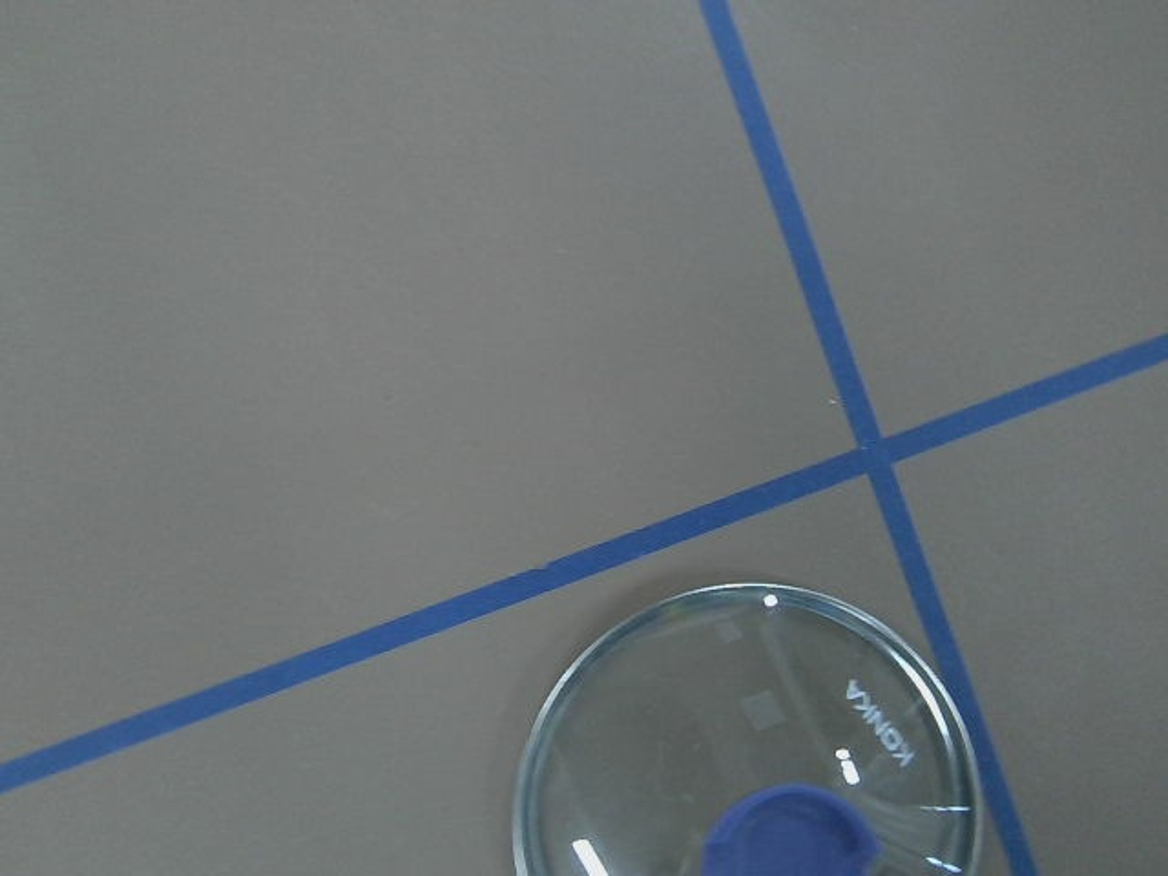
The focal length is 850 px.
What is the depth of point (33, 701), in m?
0.303
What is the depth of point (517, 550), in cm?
31.4
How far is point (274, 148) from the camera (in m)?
0.306
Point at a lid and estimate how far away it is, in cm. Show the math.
Pixel: (752, 729)
Endpoints: (533, 730), (964, 730)
Span in pixels = 964 − 533 = 431 px
Actual span ≈ 16.4 cm
Depth = focal length × actual span ÷ span in pixels = 850 × 16.4 ÷ 431 = 32.3 cm
